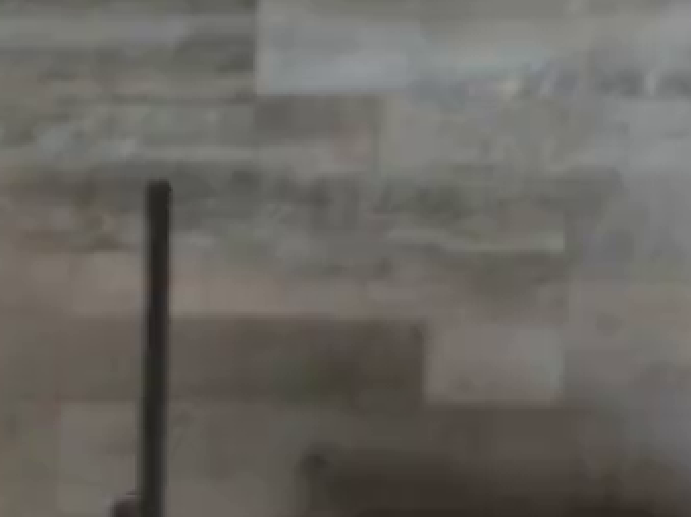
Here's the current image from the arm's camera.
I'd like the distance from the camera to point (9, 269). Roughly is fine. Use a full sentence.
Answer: The range from the camera to point (9, 269) is 98 cm.
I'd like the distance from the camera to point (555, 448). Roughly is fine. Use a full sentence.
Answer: The range from the camera to point (555, 448) is 92 cm.
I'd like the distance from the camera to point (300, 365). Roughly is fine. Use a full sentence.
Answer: The range from the camera to point (300, 365) is 95 cm.
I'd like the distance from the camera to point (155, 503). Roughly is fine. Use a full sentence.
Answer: The range from the camera to point (155, 503) is 95 cm.
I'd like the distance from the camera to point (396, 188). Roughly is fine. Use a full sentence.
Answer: The range from the camera to point (396, 188) is 95 cm.
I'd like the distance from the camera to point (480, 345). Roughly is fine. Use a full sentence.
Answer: The range from the camera to point (480, 345) is 93 cm.
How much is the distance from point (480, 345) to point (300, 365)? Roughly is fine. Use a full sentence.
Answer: The Euclidean distance from point (480, 345) to point (300, 365) measures 14 cm.
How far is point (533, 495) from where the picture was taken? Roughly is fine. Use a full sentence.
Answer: Relative to the camera, point (533, 495) sits at a depth of 92 cm.
